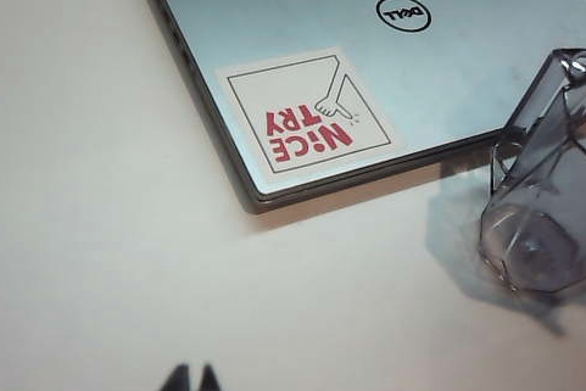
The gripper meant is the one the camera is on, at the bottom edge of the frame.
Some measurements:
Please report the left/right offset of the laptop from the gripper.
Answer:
86 millimeters right
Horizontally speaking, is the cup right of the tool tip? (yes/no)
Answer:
Yes
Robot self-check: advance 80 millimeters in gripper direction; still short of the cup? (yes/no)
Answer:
Yes
